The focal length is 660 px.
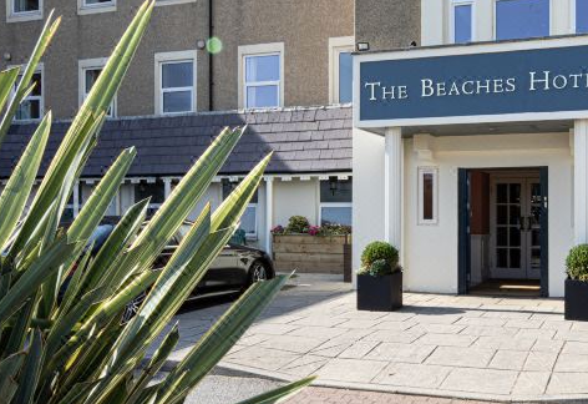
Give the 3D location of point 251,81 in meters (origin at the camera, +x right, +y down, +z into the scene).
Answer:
(-1.00, -3.00, 17.00)

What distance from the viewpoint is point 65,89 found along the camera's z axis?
19301 mm

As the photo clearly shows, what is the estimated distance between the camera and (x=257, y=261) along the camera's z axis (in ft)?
40.2

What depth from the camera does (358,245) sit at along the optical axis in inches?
481

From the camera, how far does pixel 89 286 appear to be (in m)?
1.75

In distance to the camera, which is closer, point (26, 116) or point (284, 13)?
point (284, 13)

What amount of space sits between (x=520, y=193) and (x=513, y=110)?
434 cm

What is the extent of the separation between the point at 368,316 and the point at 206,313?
8.39ft

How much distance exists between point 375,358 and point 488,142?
581 cm

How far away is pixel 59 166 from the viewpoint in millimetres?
1764

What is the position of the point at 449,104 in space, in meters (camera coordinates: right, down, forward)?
(2.42, -1.53, 10.12)

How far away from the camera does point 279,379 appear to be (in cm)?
624

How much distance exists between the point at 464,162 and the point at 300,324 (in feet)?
14.9

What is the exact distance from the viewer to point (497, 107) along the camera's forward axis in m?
9.79

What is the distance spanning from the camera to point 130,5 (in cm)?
1820

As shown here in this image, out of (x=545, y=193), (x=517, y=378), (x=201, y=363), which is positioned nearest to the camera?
(x=201, y=363)

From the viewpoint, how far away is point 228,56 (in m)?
17.1

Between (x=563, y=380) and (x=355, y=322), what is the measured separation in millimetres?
3771

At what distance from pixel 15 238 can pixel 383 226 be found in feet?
34.7

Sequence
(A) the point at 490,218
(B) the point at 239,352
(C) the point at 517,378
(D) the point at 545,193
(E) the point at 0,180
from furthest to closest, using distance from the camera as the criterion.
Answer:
1. (E) the point at 0,180
2. (A) the point at 490,218
3. (D) the point at 545,193
4. (B) the point at 239,352
5. (C) the point at 517,378

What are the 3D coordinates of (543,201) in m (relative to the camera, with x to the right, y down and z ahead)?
(4.26, -0.01, 10.85)

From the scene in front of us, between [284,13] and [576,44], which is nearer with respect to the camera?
[576,44]
